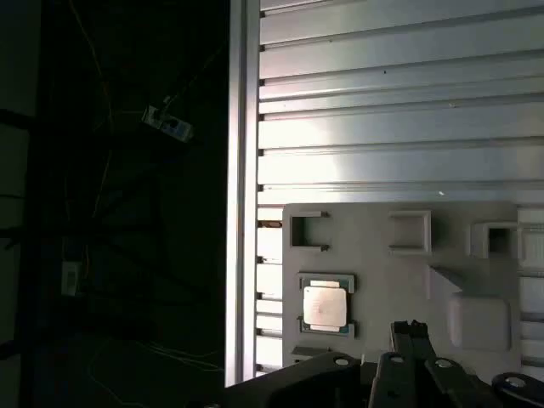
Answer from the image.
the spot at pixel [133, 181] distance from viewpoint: 136 centimetres
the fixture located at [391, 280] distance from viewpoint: 32 centimetres
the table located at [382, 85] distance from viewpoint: 34 centimetres
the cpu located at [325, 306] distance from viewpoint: 33 centimetres
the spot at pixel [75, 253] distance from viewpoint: 143 centimetres
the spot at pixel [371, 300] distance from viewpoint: 33 centimetres
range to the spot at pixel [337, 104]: 35 centimetres
